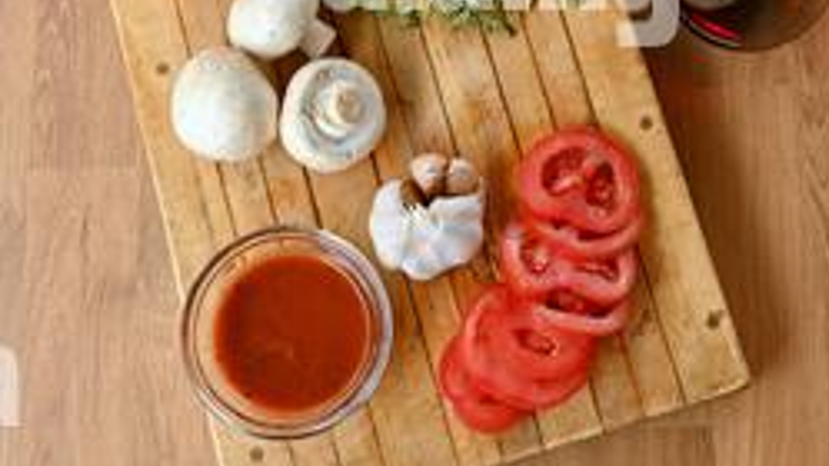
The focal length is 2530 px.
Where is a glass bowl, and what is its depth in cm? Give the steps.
Pixel: (218, 297)
Opposite edges: (221, 421), (344, 241)
Size in the image = sqrt((344 - 221)**2 + (421 - 241)**2) = 218 px
Real size ~ 10.1 cm
Depth = focal length * real size / size in the image = 2530 * 10.1 / 218 = 117.2 cm
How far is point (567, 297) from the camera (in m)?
1.174
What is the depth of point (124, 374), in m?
1.199
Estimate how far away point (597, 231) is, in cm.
118.5
